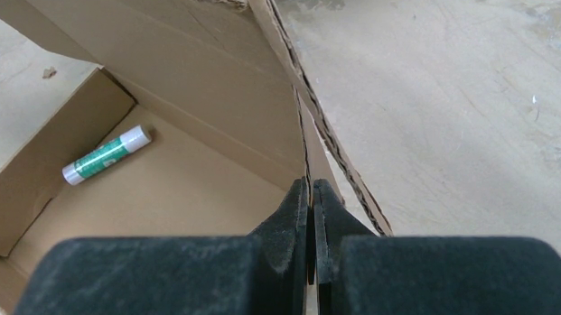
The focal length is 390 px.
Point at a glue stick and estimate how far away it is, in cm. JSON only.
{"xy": [133, 140], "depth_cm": 36.6}
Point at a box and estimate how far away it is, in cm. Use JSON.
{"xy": [186, 23], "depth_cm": 14.9}
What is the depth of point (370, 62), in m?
0.404
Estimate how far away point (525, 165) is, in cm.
33.8
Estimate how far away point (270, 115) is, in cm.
20.0
